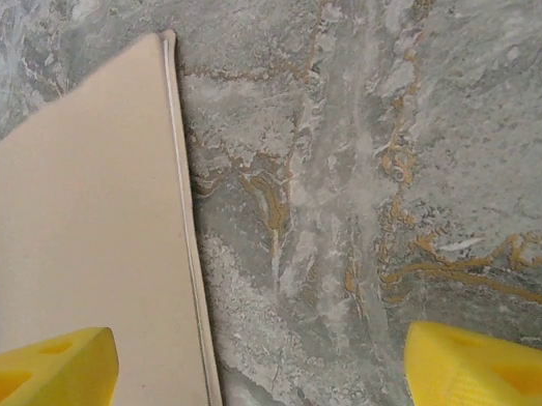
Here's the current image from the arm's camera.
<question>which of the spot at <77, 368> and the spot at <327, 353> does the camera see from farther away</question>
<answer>spot at <327, 353></answer>
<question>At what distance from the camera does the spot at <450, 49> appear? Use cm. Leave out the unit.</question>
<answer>10.7</answer>
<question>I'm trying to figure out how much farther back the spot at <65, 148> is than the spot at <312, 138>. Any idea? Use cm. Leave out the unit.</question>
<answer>13.2</answer>
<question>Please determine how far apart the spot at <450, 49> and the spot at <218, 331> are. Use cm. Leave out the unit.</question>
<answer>13.3</answer>
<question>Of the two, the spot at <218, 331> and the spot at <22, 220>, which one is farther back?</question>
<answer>spot at <22, 220></answer>
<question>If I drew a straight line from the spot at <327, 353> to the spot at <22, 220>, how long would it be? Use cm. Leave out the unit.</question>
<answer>29.7</answer>
